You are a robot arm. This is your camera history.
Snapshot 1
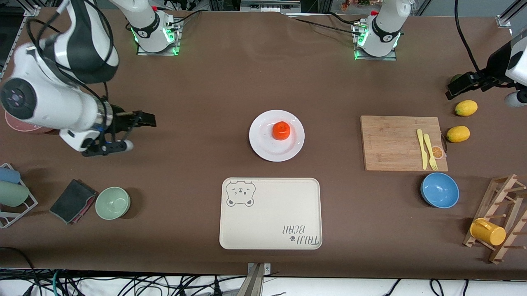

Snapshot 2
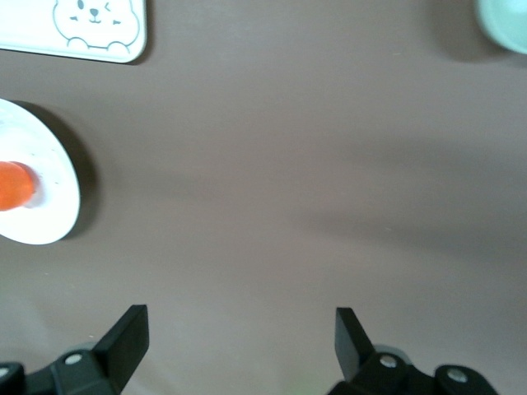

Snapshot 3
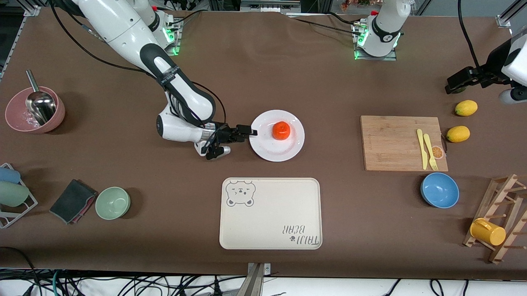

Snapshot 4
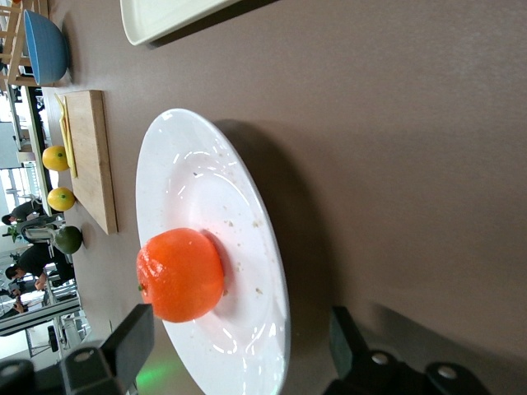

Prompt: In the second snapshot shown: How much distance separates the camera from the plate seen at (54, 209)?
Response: 50.1 cm

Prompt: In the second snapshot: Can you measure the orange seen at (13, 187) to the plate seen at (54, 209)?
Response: 6.5 cm

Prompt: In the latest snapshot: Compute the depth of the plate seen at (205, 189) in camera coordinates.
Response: 25.3 cm

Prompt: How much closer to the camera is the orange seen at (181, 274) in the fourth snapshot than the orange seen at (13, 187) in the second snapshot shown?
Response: 22.5 cm

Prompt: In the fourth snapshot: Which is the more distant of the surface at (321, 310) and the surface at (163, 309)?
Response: the surface at (163, 309)

